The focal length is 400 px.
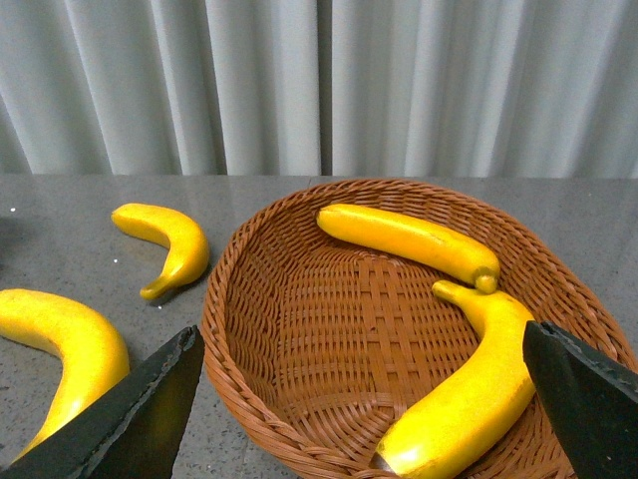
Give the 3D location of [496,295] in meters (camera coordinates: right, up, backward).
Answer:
(0.133, -0.039, -0.296)

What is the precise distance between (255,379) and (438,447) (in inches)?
4.50

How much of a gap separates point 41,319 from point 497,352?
31.6 centimetres

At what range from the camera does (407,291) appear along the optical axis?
0.35 meters

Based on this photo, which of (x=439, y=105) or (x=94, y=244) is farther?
(x=439, y=105)

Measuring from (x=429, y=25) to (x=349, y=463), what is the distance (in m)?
0.55

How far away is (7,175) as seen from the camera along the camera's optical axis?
658 mm

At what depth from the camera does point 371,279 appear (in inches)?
14.49

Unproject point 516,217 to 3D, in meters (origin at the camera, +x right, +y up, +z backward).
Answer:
(0.252, 0.035, -0.504)

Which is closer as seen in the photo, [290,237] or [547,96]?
[290,237]

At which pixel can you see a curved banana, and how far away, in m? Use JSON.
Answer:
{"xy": [469, 400], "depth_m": 0.206}

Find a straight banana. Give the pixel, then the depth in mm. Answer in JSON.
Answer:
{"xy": [409, 240], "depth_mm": 369}

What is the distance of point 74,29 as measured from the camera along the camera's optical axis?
1.739 feet

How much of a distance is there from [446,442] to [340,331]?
0.13 metres

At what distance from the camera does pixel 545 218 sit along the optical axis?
50.3 centimetres

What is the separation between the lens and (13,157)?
672 millimetres

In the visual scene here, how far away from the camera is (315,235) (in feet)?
1.36

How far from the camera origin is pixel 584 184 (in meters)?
0.60

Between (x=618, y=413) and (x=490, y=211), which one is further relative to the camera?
(x=490, y=211)
